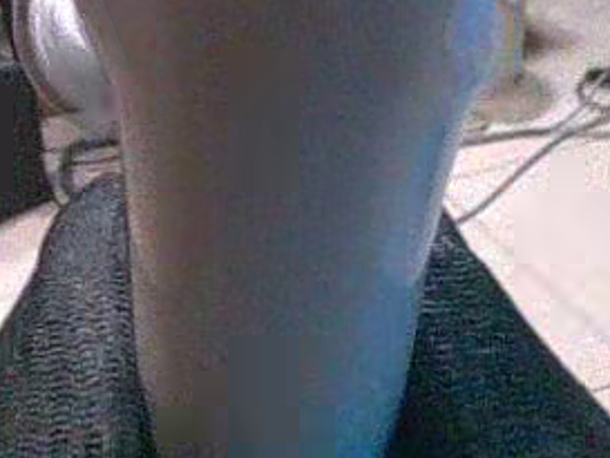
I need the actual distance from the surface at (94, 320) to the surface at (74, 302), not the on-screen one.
0.2 centimeters.
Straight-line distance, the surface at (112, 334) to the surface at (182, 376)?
0.8 centimeters.
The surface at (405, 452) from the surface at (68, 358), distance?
2.5 centimeters.
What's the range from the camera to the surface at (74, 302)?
6.9 centimeters.
